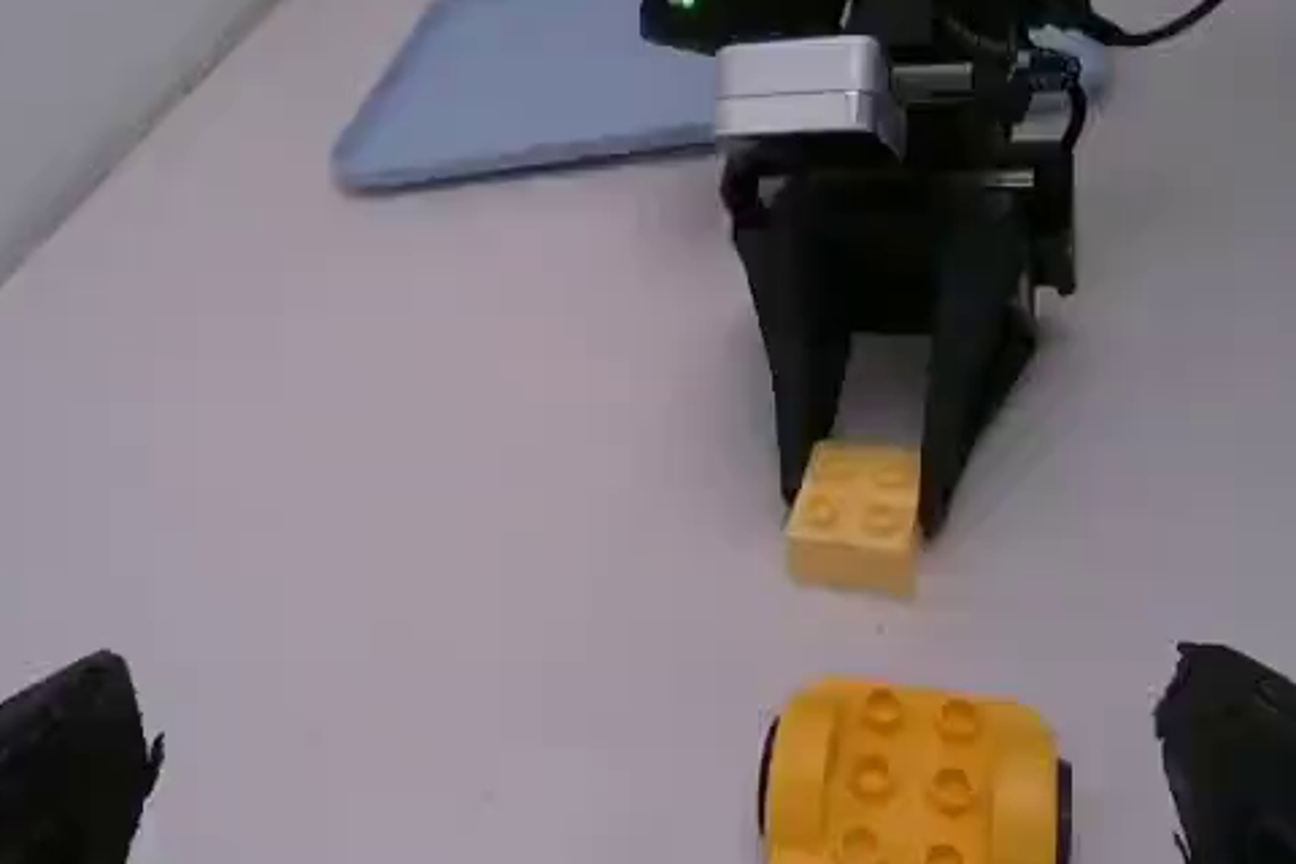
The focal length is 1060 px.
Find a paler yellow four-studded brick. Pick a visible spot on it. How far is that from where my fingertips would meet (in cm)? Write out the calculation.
Where the fingertips would meet: at (657, 708), depth ≈ 9.5 cm
Paler yellow four-studded brick: at (854, 538), depth ≈ 27.5 cm
Forward = object depth − fingertip depth = 27.5 − 9.5 = 18.0 cm
Right of the fingertips ≈ 5.2 cm
Down from the fingertips ≈ 2.1 cm
Straight-line distance = √(forward² + right² + down²) = √(18.0² + 5.2² + 2.1²) = 18.9 cm
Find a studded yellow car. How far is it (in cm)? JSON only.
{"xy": [913, 803], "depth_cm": 21.2}
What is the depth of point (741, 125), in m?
0.253
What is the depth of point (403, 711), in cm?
27.7
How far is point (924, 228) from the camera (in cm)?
29.4
